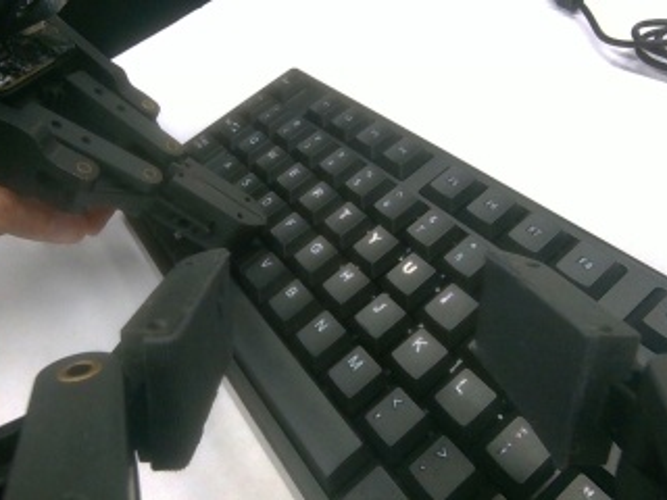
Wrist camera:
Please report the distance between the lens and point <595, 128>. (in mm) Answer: approximately 215 millimeters
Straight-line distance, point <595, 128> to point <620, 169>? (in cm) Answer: approximately 3 centimeters
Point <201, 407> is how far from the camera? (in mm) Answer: approximately 77 millimeters
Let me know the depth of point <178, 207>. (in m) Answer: approximately 0.18 meters
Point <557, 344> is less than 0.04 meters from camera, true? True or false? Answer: false
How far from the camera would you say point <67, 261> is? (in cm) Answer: approximately 24 centimeters
